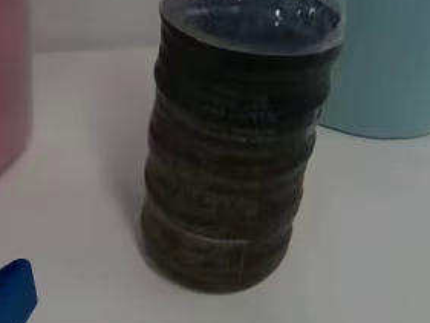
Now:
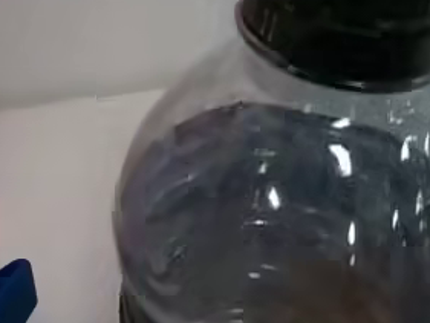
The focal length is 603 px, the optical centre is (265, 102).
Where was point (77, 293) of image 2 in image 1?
[95, 155]
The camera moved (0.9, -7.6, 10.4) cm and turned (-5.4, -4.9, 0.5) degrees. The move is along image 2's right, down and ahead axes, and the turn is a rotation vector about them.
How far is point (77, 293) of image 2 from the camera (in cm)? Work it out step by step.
Match in image 1: (95, 155)
Lens distortion: small
Without the rotation = (95, 155) rotated by (5.4, 4.9, -0.5) degrees = (150, 99)
Disparity in y = 99 − 293 = -194 px
Pixels from centre = 99 − 102 = -3 px
Depth = (focal length × move down − pixels from centre × move ahead) / disparity = (603 × (-7.6) − (-3) × 10.4) / (-194) = (-4582.8 − (-31.2)) / (-194) = -4551.6 / (-194) = 23.5 cm
